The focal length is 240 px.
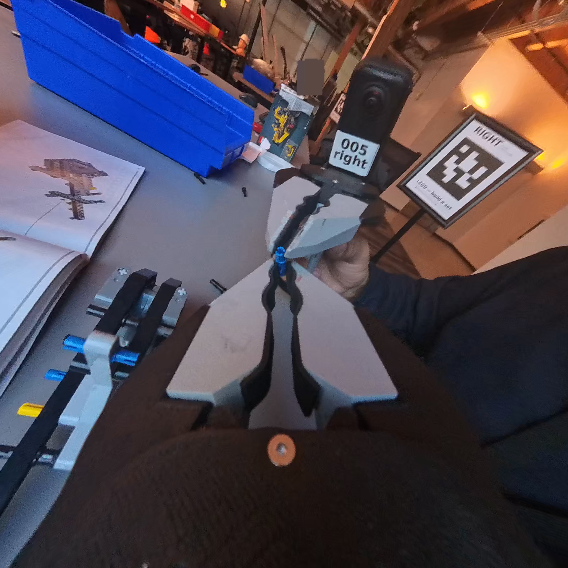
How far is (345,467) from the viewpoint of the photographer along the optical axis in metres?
0.05

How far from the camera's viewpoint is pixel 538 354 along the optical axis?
23.3cm

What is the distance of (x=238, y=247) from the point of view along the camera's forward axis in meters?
0.31

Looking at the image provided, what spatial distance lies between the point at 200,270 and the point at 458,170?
0.96 metres

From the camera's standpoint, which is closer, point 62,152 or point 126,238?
point 126,238

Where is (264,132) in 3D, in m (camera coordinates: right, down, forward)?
(-0.060, -0.460, 0.722)

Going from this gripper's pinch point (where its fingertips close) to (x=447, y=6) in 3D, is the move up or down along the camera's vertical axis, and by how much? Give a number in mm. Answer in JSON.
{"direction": "up", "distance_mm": 4704}

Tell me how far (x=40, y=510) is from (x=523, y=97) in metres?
6.37

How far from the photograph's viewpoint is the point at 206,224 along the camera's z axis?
31.4cm

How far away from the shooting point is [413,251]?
157.30 inches

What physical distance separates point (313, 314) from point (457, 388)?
280 mm

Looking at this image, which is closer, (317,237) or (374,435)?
(374,435)

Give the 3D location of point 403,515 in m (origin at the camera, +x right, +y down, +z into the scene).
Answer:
(0.021, 0.040, 0.041)

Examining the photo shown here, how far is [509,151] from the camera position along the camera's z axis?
2.417ft

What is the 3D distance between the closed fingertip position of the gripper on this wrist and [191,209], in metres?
0.22

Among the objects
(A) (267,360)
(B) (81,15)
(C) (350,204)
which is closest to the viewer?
(A) (267,360)

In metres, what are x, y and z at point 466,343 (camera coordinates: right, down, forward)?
(0.225, 0.073, 0.293)

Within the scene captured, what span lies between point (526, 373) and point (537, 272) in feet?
0.46

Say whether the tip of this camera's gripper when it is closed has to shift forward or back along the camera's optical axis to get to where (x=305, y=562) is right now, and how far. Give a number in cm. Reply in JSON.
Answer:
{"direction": "back", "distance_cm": 11.5}

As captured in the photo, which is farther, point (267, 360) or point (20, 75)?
point (20, 75)

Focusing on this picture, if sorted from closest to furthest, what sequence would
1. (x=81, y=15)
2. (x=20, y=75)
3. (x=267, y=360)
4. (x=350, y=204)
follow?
1. (x=267, y=360)
2. (x=350, y=204)
3. (x=20, y=75)
4. (x=81, y=15)

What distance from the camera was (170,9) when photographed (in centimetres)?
280.2

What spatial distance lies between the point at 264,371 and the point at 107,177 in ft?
1.05

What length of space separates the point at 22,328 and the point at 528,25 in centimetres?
519.7

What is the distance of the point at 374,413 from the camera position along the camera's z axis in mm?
60

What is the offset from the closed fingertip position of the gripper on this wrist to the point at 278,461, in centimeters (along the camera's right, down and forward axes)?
(-0.1, 5.4, -10.0)

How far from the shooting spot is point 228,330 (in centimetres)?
8.4
